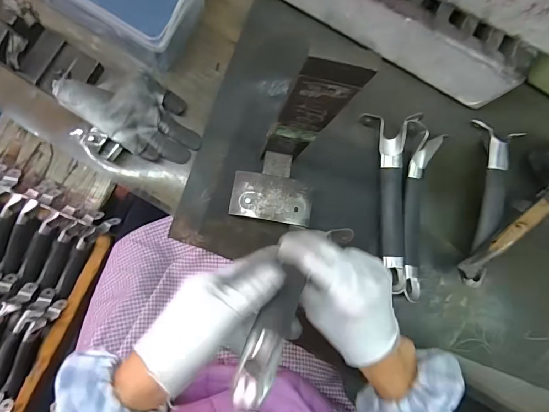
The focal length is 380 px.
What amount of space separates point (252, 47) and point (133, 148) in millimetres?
203

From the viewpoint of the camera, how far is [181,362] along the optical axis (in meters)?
0.265

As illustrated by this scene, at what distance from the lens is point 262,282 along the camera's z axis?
0.292 m

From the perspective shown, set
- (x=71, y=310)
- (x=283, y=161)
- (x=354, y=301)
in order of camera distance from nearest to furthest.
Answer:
(x=354, y=301)
(x=283, y=161)
(x=71, y=310)

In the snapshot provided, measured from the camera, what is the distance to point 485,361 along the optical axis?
0.491 meters

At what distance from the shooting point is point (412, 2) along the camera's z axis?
1.417ft

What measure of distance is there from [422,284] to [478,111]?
0.810ft

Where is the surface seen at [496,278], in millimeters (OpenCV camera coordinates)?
(285, 93, 488)

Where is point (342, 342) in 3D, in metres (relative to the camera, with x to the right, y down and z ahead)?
(0.060, 0.121, 0.338)

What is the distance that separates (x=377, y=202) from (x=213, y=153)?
215 millimetres

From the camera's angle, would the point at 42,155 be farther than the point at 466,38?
Yes

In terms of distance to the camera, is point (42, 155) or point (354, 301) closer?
point (354, 301)

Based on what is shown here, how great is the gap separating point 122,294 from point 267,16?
420 mm

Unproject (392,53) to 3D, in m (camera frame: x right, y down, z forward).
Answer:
(0.150, -0.194, 0.482)

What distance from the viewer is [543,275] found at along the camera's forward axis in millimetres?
524

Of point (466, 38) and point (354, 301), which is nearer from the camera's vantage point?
point (354, 301)

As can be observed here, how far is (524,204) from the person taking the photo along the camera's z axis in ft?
1.661

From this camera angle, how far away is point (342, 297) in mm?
311

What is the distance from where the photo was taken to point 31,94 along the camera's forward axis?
441 mm

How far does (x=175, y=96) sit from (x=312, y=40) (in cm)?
19.5

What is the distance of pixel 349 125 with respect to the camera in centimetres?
49.4

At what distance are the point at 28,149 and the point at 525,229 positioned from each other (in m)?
0.927

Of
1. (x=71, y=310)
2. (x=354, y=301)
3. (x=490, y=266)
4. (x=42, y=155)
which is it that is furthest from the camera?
(x=42, y=155)
